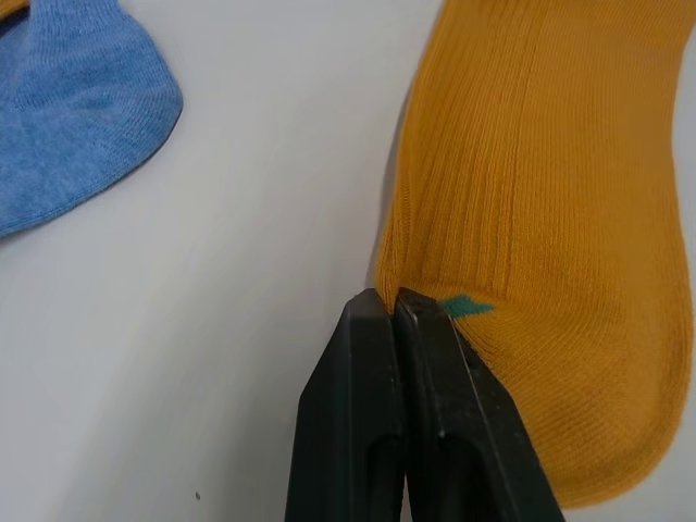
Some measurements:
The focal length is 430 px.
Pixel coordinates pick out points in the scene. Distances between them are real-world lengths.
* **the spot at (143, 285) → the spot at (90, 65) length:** 7.7 centimetres
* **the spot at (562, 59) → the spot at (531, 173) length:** 5.0 centimetres
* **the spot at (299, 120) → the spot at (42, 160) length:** 7.3 centimetres
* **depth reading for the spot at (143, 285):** 10.8 centimetres
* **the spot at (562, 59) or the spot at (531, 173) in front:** the spot at (531, 173)
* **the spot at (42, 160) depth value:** 12.0 centimetres
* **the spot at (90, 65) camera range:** 13.4 centimetres
